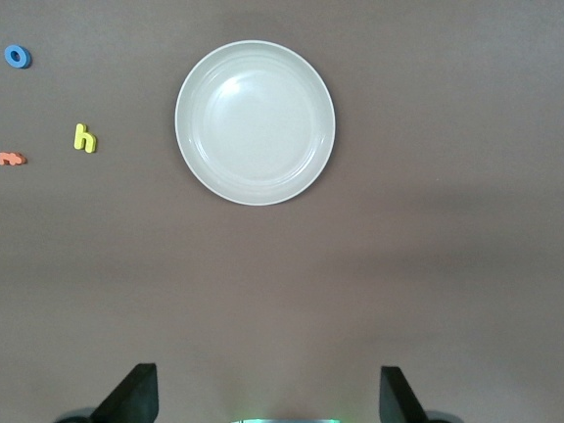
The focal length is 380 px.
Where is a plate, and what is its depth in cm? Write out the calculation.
Position in the image: (257, 119)
Edges: (196, 64), (313, 180)
Size in pixels = √((313 − 196)² + (180 − 64)²) = 165 px
True size ≈ 19.8 cm
Depth = focal length × true size / size in pixels = 380 × 19.8 / 165 = 45.6 cm
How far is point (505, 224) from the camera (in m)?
0.54
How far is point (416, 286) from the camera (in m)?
0.57
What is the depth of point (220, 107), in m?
0.48
